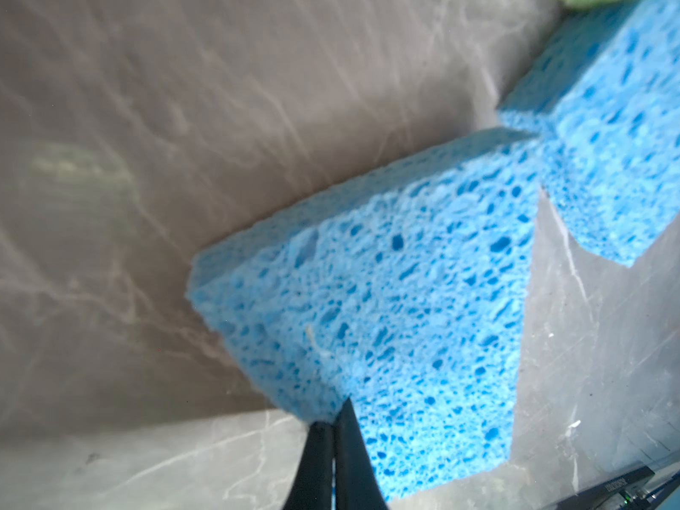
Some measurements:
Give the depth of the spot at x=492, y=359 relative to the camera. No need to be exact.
approx. 9 cm
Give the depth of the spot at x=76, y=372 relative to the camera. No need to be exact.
approx. 7 cm
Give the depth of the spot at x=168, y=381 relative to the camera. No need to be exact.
approx. 8 cm
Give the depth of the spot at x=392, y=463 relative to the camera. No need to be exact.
approx. 10 cm
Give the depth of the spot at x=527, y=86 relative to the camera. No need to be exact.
approx. 7 cm
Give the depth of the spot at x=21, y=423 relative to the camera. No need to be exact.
approx. 7 cm
